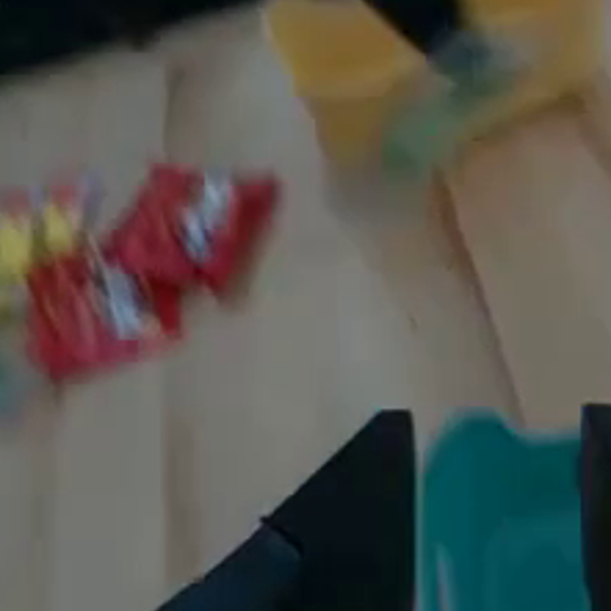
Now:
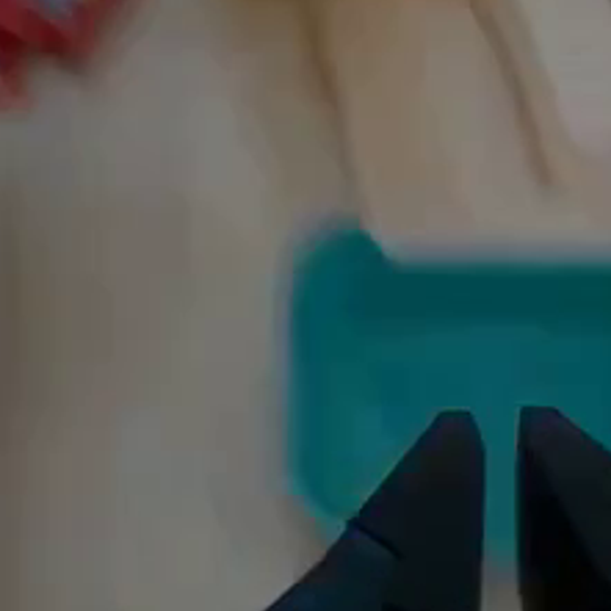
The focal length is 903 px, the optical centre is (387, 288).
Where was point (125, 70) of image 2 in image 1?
[270, 287]
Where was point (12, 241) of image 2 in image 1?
[179, 470]
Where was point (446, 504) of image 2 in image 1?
on the gripper
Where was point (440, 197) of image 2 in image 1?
[589, 357]
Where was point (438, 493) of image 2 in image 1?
on the gripper
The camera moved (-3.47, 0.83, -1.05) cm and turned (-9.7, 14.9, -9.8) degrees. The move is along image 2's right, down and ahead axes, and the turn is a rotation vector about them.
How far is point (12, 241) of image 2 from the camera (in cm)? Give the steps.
In image 1: (179, 470)
Lens distortion: small
Without the rotation = (179, 470) rotated by (9.7, -14.9, 9.8) degrees = (-102, 263)
Shift in x = -102 - 12 = -114 px
Pixels from centre = -102 - 387 = -489 px
Depth = (focal length * move right - pixels from centre * move ahead) / shift = (903 * (-3.47) - (-489) * (-1.05)) / (-114) = (-3133.41 - 513.45) / (-114) = -3646.86 / (-114) = 32.0 cm
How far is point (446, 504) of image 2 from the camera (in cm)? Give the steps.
In image 1: it moves with the camera, so can't triangulate
Estimated depth: about 7.8 cm
